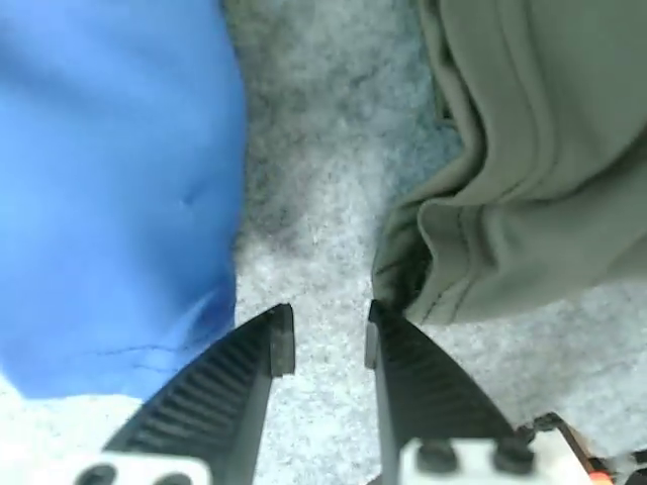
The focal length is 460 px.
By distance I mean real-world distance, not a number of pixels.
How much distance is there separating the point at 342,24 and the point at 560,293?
111 millimetres

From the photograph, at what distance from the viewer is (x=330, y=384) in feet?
0.547

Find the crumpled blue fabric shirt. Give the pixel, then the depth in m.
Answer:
(111, 182), 0.077 m

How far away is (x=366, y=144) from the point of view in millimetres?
118

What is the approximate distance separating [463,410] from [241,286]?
7.4cm

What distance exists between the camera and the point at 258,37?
0.328 ft

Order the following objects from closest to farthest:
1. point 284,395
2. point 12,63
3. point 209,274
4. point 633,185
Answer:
point 12,63, point 209,274, point 633,185, point 284,395

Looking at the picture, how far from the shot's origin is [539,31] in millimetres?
110

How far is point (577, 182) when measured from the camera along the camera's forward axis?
13.2 cm

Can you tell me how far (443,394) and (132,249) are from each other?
68 millimetres

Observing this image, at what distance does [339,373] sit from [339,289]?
3.8 centimetres

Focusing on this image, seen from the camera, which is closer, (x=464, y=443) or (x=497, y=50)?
(x=464, y=443)

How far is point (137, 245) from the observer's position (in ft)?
0.272

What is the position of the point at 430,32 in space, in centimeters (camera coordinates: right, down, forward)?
(2.5, -4.8, 10.5)

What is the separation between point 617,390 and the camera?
0.656ft

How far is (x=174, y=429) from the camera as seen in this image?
0.278 feet

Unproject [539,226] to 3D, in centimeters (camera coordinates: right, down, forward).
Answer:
(6.3, -0.5, 13.4)

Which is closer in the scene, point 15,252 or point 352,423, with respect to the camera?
point 15,252
